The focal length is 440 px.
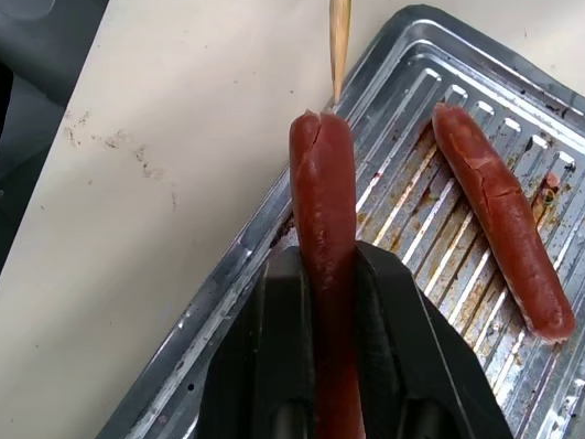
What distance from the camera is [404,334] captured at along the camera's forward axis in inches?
2.51

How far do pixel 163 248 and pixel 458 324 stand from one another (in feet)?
0.368

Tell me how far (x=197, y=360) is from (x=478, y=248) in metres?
0.112

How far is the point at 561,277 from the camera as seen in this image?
165 millimetres

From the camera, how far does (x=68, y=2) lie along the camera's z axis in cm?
32.8

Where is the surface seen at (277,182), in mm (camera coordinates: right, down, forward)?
(-6, -13, 158)

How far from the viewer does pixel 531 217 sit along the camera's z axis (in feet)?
0.503

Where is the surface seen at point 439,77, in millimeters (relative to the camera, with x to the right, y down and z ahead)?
(62, -60, 182)

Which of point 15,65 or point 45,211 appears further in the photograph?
point 15,65

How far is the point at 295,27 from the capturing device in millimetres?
182

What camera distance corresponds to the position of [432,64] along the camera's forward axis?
183mm

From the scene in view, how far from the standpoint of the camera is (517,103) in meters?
0.181

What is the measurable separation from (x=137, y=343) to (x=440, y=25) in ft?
0.569

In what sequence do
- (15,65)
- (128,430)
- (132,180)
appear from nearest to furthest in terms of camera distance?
1. (128,430)
2. (132,180)
3. (15,65)

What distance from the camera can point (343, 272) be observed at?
87 millimetres

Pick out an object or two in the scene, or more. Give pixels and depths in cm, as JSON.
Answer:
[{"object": "held sausage", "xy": [324, 288], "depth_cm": 8.6}]

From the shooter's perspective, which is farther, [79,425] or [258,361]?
[79,425]

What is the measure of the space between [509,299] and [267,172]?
0.104m
